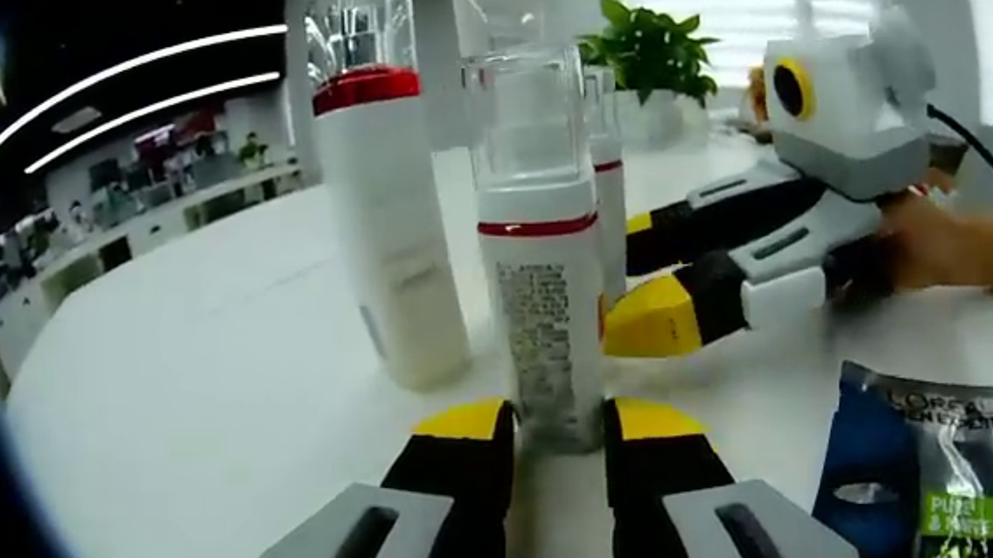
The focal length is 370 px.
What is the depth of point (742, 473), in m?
0.091
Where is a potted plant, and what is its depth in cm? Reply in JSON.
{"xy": [654, 55], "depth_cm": 74.1}
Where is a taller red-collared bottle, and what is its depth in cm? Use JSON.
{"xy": [369, 119], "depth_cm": 10.9}
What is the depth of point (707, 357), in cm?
15.0
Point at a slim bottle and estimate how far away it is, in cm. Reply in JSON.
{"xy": [534, 172], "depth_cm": 7.8}
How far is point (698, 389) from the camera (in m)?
0.132
